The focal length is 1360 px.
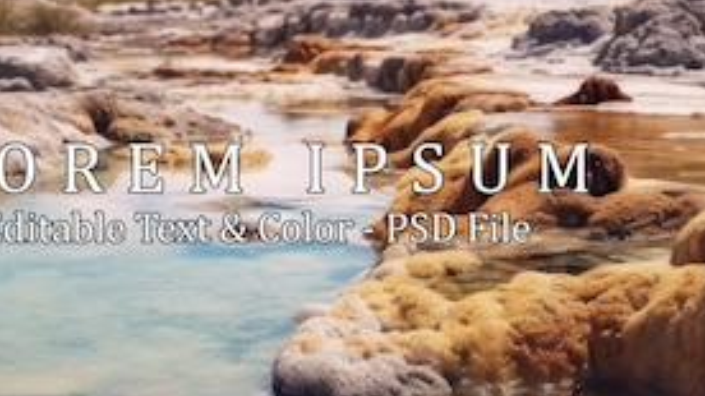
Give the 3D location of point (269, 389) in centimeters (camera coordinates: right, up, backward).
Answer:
(-36, -83, -591)

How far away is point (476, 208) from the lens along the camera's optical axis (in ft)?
28.8

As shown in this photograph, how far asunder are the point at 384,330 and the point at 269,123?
35.6 feet

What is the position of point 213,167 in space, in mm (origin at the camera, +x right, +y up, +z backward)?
(-1287, 283, -12527)

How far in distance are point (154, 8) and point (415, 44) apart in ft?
76.3

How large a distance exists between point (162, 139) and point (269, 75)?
9347 millimetres

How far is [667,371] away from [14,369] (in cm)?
301

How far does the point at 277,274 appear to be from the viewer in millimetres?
8372

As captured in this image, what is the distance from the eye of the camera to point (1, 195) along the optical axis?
11730 mm

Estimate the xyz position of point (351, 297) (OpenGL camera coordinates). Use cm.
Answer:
(-1, -47, -651)

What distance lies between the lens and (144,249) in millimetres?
9279

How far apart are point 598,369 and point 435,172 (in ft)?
12.4

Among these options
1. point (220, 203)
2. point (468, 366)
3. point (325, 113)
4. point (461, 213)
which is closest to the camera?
point (468, 366)

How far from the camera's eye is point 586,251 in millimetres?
7400

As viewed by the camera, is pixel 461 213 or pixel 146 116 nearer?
pixel 461 213

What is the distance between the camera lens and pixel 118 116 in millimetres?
15363

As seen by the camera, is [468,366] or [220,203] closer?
[468,366]

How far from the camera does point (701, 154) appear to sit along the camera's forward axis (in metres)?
10.6

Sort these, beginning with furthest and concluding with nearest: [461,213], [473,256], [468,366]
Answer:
[461,213] → [473,256] → [468,366]

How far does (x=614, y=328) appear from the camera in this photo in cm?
590

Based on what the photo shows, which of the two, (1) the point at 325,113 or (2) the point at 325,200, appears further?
(1) the point at 325,113

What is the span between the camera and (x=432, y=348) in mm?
5795

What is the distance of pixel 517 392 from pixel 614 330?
530 mm
